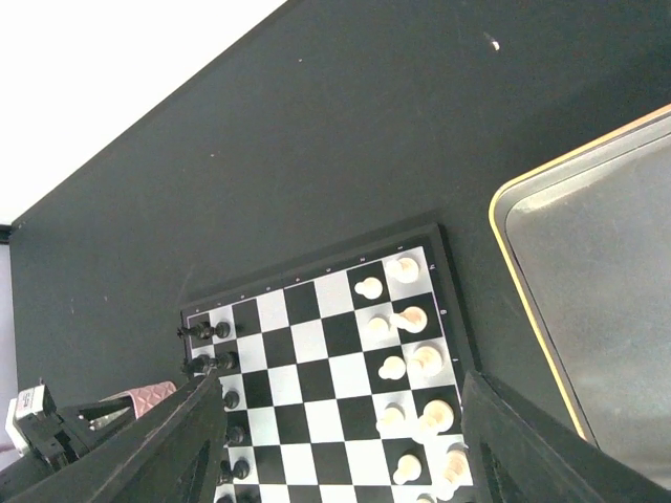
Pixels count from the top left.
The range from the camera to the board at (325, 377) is 32.4 centimeters.
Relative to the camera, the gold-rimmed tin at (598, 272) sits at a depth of 24.5 centimeters.
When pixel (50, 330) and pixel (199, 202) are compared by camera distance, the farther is pixel (50, 330).
